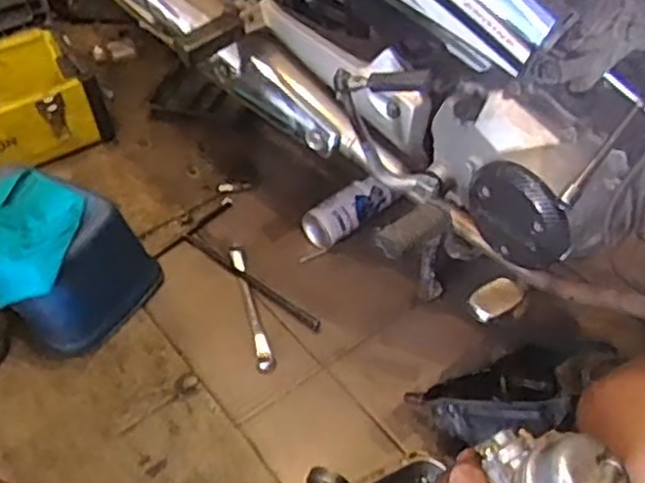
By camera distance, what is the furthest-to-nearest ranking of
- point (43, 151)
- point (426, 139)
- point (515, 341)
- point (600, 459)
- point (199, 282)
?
point (43, 151) → point (199, 282) → point (515, 341) → point (426, 139) → point (600, 459)

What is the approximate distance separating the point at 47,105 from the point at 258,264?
0.532m

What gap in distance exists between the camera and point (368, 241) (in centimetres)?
120.9

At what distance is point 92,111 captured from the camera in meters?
1.457

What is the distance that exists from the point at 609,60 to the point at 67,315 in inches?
31.15

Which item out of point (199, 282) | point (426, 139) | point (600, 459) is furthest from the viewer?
point (199, 282)

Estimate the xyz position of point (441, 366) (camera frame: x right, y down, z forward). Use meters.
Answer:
(0.170, 0.179, 1.029)

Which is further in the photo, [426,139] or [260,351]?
[260,351]

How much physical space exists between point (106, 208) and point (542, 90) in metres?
0.660

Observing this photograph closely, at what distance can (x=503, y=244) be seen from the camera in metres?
0.792

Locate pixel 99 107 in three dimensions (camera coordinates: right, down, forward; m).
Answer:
(-0.441, -0.266, 1.472)

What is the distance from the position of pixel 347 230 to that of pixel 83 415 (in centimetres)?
48.4

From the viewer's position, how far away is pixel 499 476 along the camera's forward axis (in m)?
0.421

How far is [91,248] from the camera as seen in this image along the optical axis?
3.541ft

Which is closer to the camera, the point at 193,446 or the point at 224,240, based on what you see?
the point at 193,446

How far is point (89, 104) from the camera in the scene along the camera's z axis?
4.743 ft

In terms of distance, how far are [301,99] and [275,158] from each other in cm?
40.1

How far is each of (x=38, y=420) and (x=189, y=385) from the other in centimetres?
21.0

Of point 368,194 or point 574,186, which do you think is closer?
point 574,186

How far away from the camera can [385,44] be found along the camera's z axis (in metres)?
0.883

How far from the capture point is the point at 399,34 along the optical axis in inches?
33.16

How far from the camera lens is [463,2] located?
72.0cm

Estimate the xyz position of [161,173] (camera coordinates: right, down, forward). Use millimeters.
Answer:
(-311, -131, 1425)
